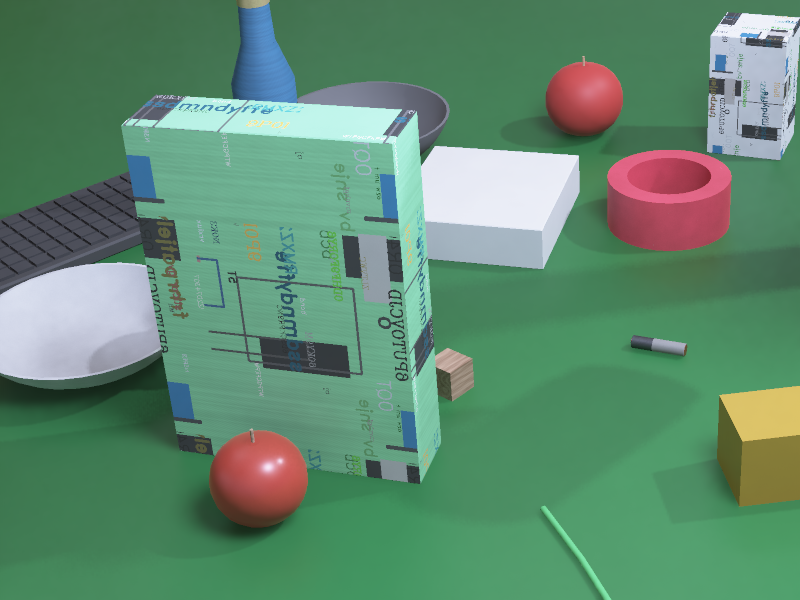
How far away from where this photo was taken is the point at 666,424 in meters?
1.138

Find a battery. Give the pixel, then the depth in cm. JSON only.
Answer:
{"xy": [659, 345], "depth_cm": 121.7}

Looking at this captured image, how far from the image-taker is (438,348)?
125.3cm

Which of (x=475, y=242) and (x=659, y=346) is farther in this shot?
(x=475, y=242)

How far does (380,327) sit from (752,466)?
270 millimetres

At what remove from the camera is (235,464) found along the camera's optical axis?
1.035 metres

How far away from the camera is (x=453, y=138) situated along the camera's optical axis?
1612 mm

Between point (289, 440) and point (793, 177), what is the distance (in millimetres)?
653

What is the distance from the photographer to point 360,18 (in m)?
1.954

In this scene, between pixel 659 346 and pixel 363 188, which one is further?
pixel 659 346

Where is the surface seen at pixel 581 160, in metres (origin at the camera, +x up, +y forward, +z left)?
(0.142, 1.542, -0.184)

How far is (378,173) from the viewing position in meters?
0.974

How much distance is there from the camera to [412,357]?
1047 millimetres

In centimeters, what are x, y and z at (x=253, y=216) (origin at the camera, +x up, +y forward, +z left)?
(5.6, 102.2, 9.9)

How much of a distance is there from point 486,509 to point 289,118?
1.001 ft

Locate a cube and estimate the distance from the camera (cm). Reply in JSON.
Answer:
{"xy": [453, 374], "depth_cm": 117.5}

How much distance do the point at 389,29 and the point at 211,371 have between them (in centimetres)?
90.7

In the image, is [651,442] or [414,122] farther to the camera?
[651,442]

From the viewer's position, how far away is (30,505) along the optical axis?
43.66 inches
